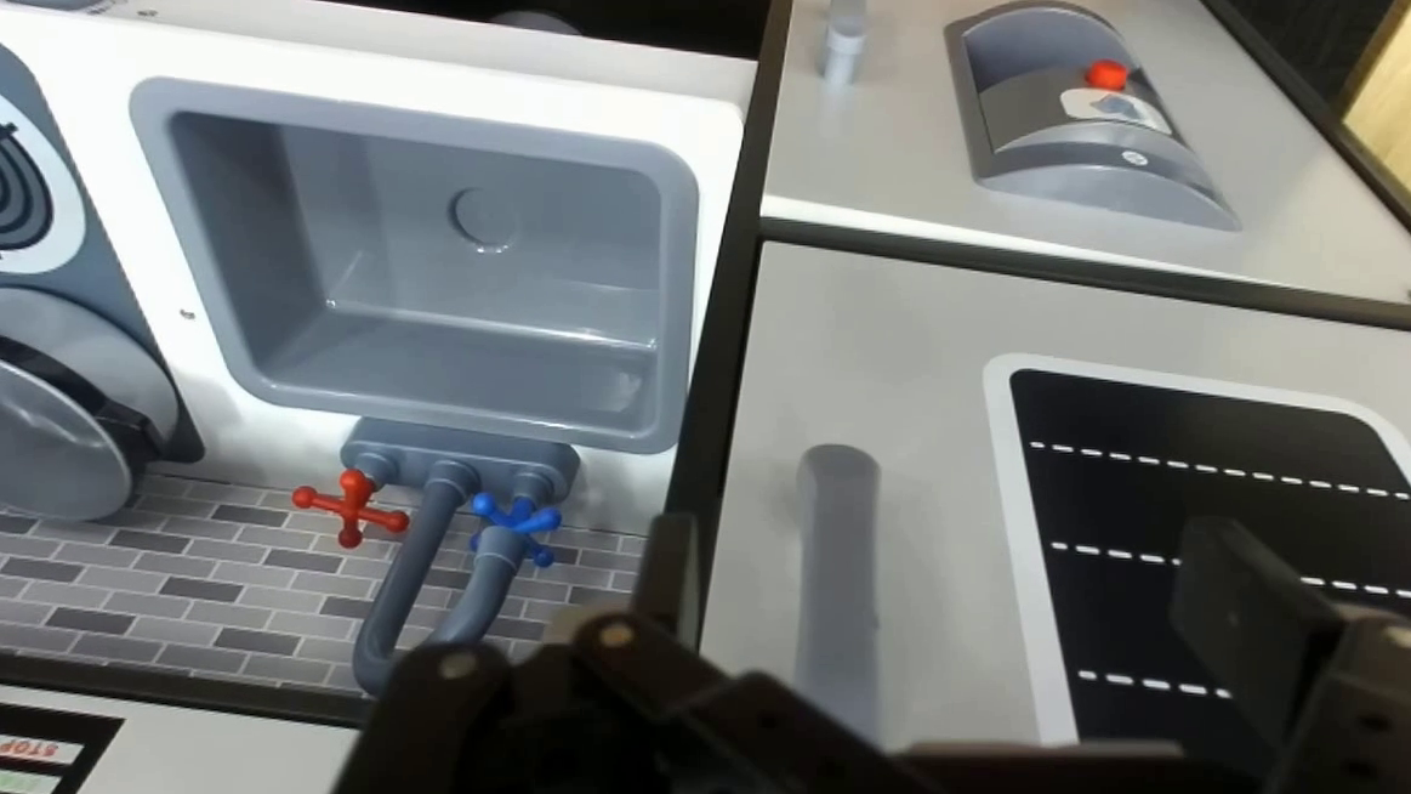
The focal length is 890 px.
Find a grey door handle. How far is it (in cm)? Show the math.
Location: (837, 590)
Edges: (801, 590), (875, 591)
Apparent size = √((875 − 801)² + (591 − 590)²) = 74 px
Actual size ≈ 1.5 cm
Distance = focal length × actual size / apparent size = 890 × 1.5 / 74 = 18.0 cm
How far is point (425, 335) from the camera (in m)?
0.537
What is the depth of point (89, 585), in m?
0.503
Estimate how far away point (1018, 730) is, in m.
0.192
